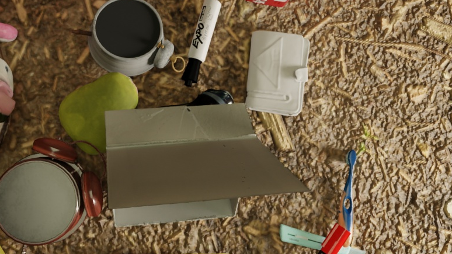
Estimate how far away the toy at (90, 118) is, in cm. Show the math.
Opposite edges: (128, 76), (79, 147)
True span across the view ≈ 11.2 cm
Apparent span = √((128 − 79)² + (147 − 76)²) = 86 px
Focal length ≈ 540 px
Depth = focal length × true span ÷ apparent span = 540 × 11.2 ÷ 86 = 70.3 cm
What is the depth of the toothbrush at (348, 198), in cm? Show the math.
Opposite edges: (349, 150), (344, 246)
True span across the view ≈ 13.3 cm
Apparent span = √((349 − 344)² + (246 − 150)²) = 96 px
Depth = focal length × true span ÷ apparent span = 540 × 13.3 ÷ 96 = 74.8 cm
